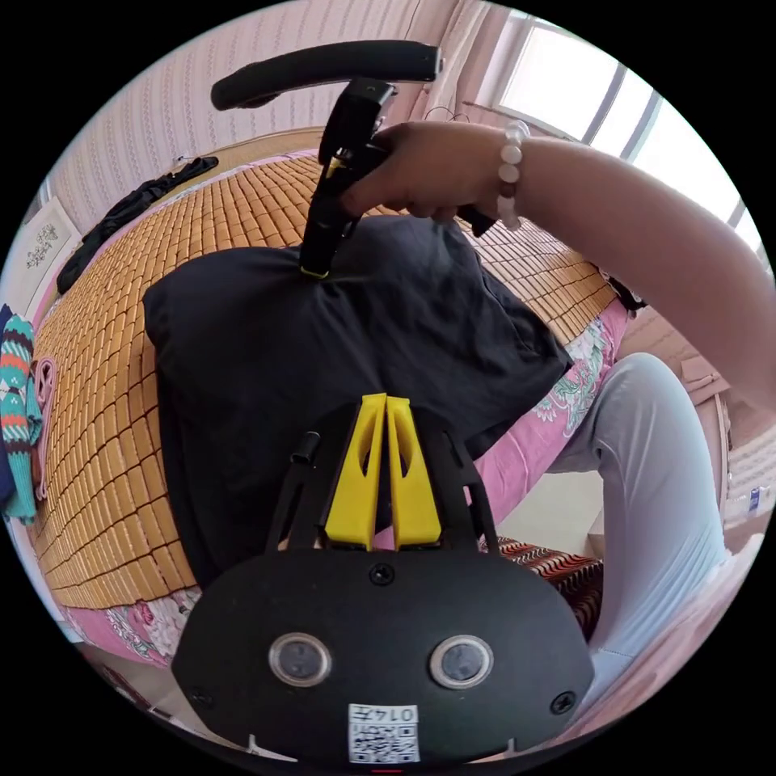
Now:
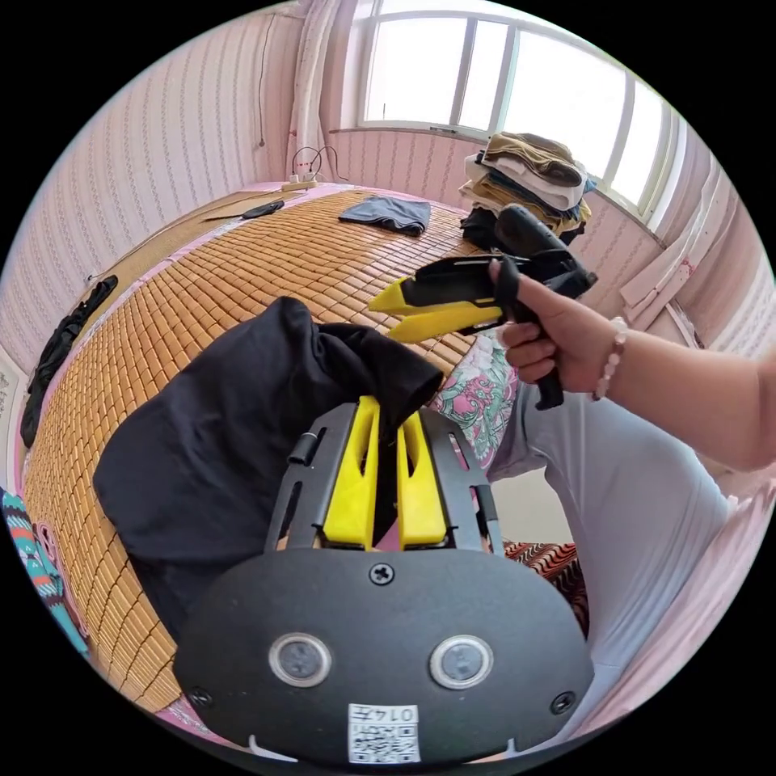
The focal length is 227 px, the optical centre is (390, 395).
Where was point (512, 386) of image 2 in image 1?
[598, 381]
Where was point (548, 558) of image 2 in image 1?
[554, 562]
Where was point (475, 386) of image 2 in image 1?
[580, 365]
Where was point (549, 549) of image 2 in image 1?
[557, 554]
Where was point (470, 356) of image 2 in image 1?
[579, 339]
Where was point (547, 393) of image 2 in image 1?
moved
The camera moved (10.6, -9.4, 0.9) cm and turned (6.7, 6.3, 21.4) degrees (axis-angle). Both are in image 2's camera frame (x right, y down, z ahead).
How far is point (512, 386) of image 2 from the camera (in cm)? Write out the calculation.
In image 1: (598, 381)
Lens distortion: too large to triangulate
Depth by eye ≈ 32.8 cm
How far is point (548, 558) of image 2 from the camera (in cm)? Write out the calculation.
In image 1: (554, 562)
Lens distortion: too large to triangulate
Depth by eye ≈ 32.6 cm
